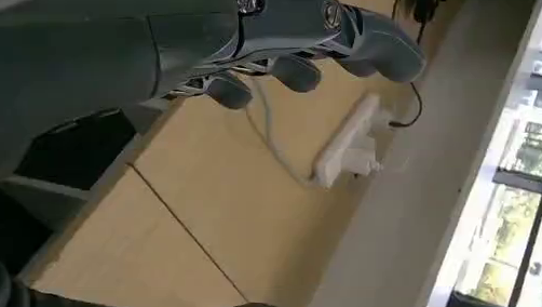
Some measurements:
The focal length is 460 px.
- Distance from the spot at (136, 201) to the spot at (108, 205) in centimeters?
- 2.9 cm.
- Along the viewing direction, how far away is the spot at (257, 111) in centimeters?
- 56.1 cm.
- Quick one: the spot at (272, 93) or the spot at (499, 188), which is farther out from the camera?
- The spot at (499, 188).
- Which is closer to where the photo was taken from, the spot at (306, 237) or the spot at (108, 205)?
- The spot at (108, 205).
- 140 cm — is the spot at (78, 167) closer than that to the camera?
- Yes.
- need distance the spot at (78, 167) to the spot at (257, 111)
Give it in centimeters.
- 61.7 cm.
